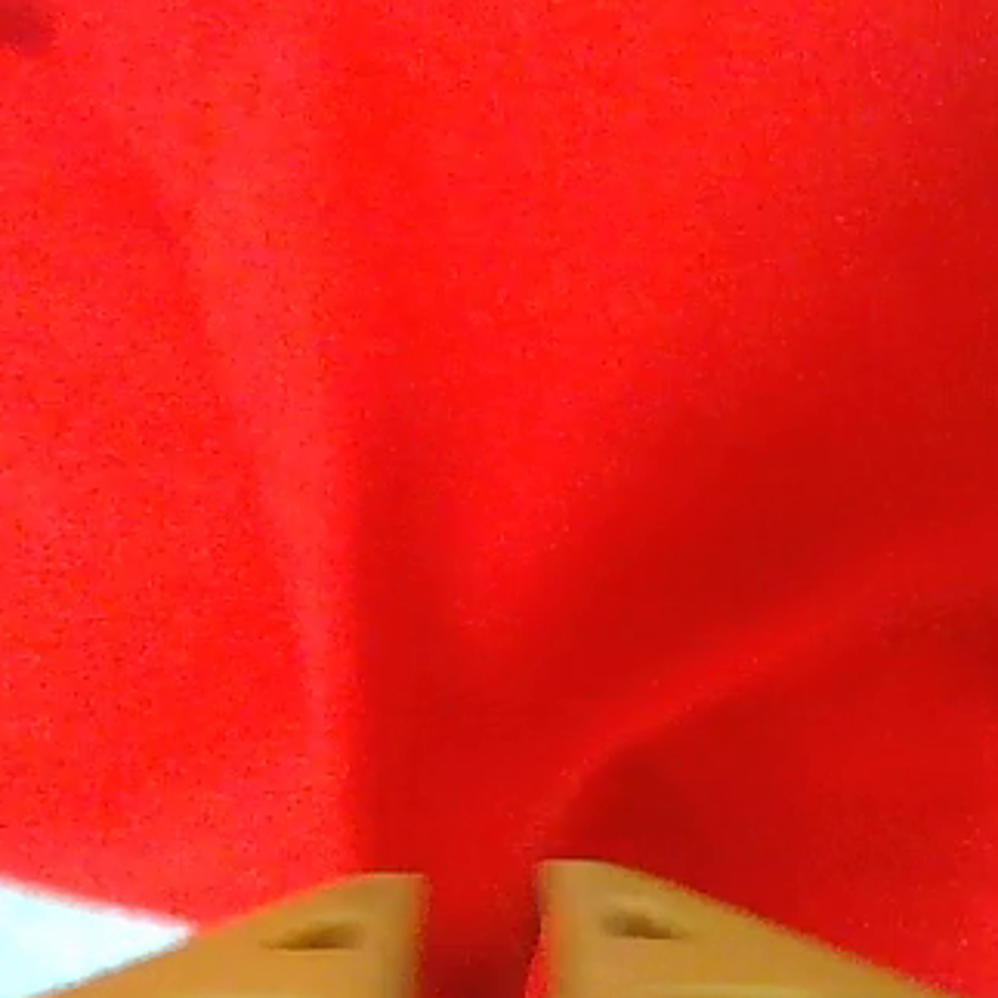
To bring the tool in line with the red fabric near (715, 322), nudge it right.
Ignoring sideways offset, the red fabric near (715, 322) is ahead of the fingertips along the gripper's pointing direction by 7 centimeters.
